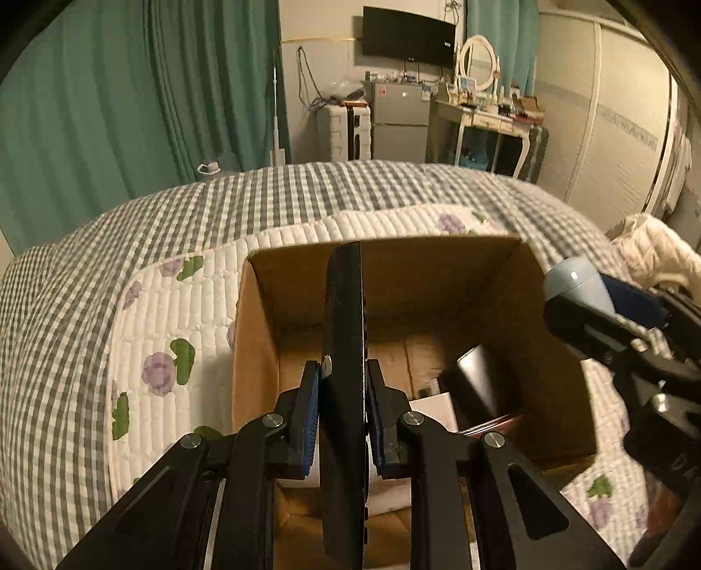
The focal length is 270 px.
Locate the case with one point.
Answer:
[574,280]

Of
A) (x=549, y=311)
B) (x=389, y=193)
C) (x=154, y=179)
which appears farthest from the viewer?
(x=154, y=179)

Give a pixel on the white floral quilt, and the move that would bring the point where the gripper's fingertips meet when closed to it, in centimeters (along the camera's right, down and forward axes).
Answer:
(175, 315), offset (-18.1, -1.7, 12.8)

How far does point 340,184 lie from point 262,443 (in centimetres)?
40.0

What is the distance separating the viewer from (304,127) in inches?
67.61

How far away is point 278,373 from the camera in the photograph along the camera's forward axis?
232mm

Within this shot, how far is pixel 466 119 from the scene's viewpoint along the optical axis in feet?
4.599

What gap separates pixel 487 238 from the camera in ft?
0.600

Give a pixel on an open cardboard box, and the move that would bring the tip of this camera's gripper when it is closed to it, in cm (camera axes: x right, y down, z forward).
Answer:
(258, 333), offset (-5.6, -1.2, 5.0)

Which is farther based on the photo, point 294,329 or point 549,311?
point 294,329

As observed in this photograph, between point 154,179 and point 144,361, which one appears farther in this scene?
point 154,179

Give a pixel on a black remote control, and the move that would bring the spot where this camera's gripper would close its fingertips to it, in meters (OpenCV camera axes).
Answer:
[344,333], offset (0.002, -0.021, -0.018)

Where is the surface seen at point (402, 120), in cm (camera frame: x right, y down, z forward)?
(41.3, -118.7, 146.7)

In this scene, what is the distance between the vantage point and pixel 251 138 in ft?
5.670

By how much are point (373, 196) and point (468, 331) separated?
24.2 centimetres

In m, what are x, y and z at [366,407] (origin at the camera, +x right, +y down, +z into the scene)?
(0.010, 0.040, 0.095)

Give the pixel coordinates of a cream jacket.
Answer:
(657, 254)

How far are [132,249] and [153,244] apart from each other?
0.128 ft

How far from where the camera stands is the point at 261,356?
18.1 cm

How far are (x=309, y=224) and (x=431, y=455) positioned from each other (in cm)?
32.2

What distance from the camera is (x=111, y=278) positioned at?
0.893 ft

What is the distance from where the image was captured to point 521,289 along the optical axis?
0.192m
